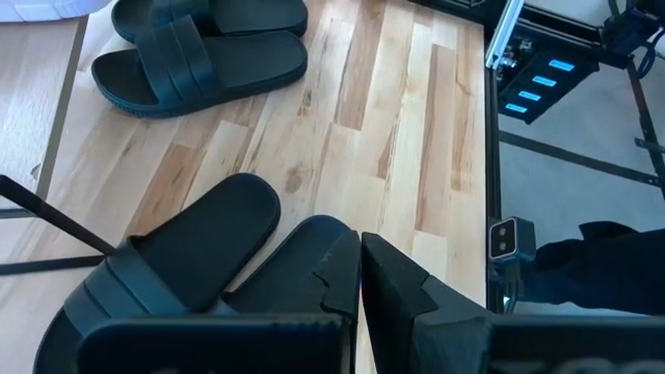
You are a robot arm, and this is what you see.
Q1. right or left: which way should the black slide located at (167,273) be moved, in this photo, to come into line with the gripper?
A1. right

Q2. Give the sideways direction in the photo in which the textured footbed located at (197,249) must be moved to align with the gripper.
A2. right

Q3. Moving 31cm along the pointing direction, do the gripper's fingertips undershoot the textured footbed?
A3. no

